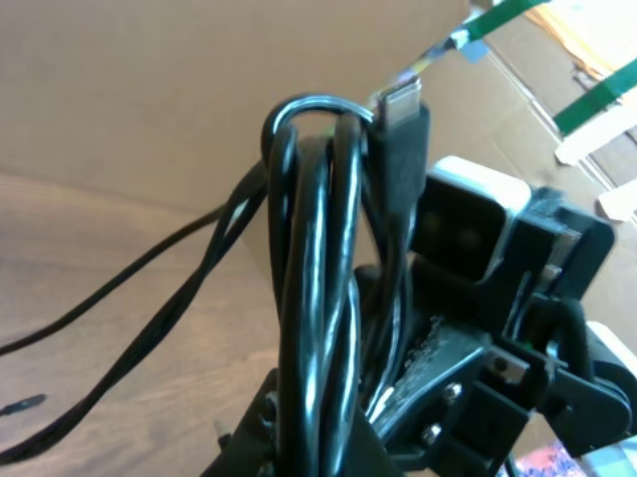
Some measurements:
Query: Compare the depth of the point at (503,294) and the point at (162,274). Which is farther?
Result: point at (162,274)
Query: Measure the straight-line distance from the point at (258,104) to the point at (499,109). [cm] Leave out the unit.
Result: 53.2
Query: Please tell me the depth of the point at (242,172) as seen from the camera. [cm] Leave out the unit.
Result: 100.3
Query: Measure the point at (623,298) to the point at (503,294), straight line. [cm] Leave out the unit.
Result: 84.1
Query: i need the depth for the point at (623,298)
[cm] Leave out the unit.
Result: 84.2
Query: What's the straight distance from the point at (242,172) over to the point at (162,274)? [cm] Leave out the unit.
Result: 32.6
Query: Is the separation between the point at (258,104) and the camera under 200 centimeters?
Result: yes
